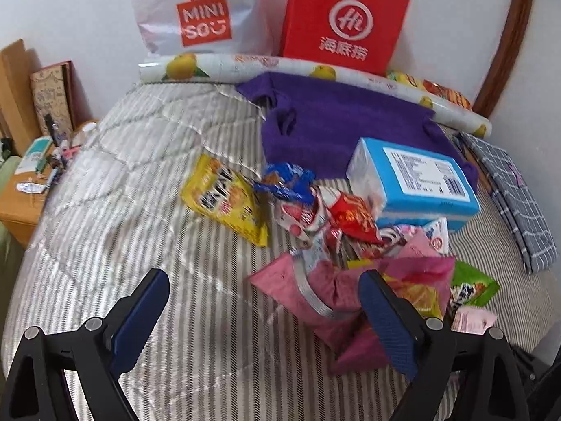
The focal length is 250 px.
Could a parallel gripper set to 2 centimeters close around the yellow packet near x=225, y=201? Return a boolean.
false
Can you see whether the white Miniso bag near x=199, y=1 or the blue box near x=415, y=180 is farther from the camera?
Farther: the white Miniso bag
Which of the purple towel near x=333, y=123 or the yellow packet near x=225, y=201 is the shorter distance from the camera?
The yellow packet is in front.
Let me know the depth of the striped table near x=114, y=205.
The striped table near x=114, y=205 sits about 22.4 centimeters away.
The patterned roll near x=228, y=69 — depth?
38.0 centimeters, roughly.
